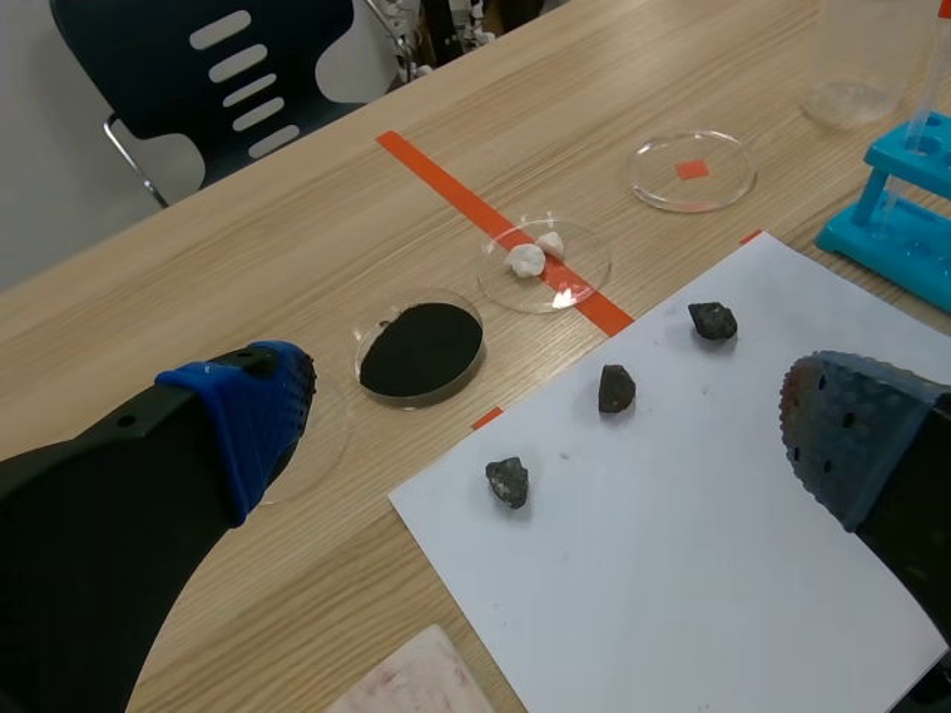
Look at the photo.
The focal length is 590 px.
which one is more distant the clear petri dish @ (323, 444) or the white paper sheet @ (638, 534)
clear petri dish
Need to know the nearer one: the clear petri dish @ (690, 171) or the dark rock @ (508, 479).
dark rock
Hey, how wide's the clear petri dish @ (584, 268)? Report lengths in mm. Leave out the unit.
92
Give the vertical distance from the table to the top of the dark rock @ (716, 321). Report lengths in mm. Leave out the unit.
19
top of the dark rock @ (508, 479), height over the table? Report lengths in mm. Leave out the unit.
19
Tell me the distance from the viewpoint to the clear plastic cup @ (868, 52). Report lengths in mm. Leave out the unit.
408
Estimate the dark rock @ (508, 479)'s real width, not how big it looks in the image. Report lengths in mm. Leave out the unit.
20
